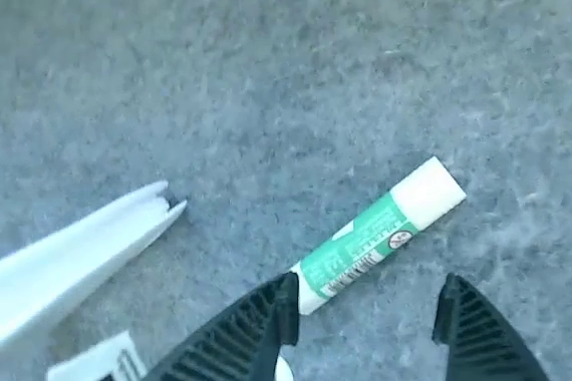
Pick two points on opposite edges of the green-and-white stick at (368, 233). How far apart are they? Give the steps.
Physical size ≈ 2.0 cm
Edge pixels: (355, 216), (386, 257)
Apparent size = √((386 - 355)² + (257 - 216)²) = 51 px
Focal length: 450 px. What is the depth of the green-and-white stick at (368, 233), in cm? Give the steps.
Depth = focal length × physical size / apparent size = 450 × 2.0 / 51 = 17.6 cm
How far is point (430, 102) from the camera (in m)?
0.190
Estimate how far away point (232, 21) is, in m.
0.240
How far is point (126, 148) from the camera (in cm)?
25.7
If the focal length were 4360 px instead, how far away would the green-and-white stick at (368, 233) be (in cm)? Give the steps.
Depth = focal length × physical size / apparent size = 4360 × 2.0 / 51 = 171.0 cm
